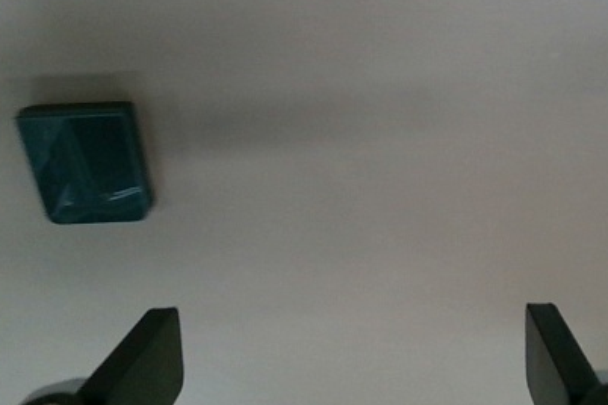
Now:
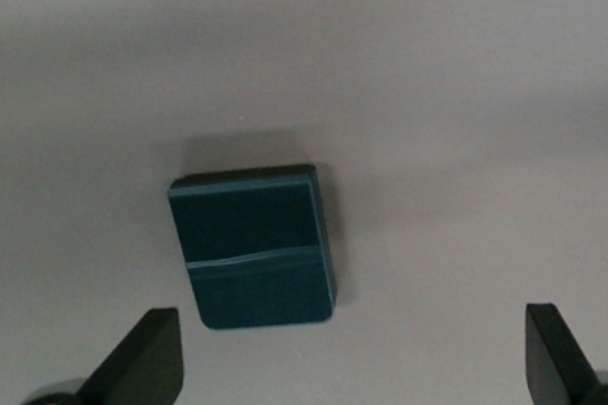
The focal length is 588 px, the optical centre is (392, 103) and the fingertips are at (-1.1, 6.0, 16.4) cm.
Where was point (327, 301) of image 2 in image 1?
[140, 206]
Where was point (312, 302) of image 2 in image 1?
[129, 207]
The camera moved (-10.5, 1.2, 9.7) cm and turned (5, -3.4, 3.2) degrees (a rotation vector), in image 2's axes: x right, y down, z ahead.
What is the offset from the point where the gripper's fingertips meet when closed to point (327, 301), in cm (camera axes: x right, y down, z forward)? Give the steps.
Match in image 1: (140, 206)
Lens distortion: small
Corrected for the turn = (140, 206) rotated by (-5, 3.4, -3.2) degrees = (183, 270)
Shift in x = 183 − 327 = -144 px
Pixels from centre = 183 − 392 = -209 px
Depth = (focal length × move right − pixels from centre × move ahead) ÷ shift = (588 × (-10.5) − (-209) × 9.7) ÷ (-144) = (-6174 − (-2027.3)) ÷ (-144) = -4146.7 ÷ (-144) = 28.8 cm
Right of the camera = (x − centre x) × depth ÷ focal length = (327 − 392) × 28.8 ÷ 588 = -3.2 cm
Down from the camera = (y − centre y) × depth ÷ focal length = (301 − 103) × 28.8 ÷ 588 = 9.7 cm
Offset = (right, down, depth) − fingertips = (-3.2, 9.7, 28.8) − (-1.1, 6.0, 16.4) = (-2.1, 3.7, 12.4) cm
Between the fingers? no
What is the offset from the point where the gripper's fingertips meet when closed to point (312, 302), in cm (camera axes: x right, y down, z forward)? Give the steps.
Match in image 1: (129, 207)
Lens distortion: small
Corrected for the turn = (129, 207) rotated by (-5, 3.4, -3.2) degrees = (173, 271)
Shift in x = 173 − 312 = -139 px
Pixels from centre = 173 − 392 = -219 px
Depth = (focal length × move right − pixels from centre × move ahead) ÷ shift = (588 × (-10.5) − (-219) × 9.7) ÷ (-139) = (-6174 − (-2124.3)) ÷ (-139) = -4049.7 ÷ (-139) = 29.1 cm
Right of the camera = (x − centre x) × depth ÷ focal length = (312 − 392) × 29.1 ÷ 588 = -4.0 cm
Down from the camera = (y − centre y) × depth ÷ focal length = (302 − 103) × 29.1 ÷ 588 = 9.8 cm
Offset = (right, down, depth) − fingertips = (-4.0, 9.8, 29.1) − (-1.1, 6.0, 16.4) = (-2.9, 3.8, 12.7) cm
Between the fingers? no
